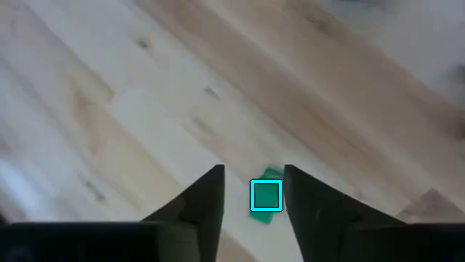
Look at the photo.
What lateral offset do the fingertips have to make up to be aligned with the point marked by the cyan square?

Right 1.2 cm

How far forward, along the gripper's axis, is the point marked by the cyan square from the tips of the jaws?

Roughly 4.3 cm

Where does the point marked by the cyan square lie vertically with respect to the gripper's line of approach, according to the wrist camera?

Down 4.2 cm

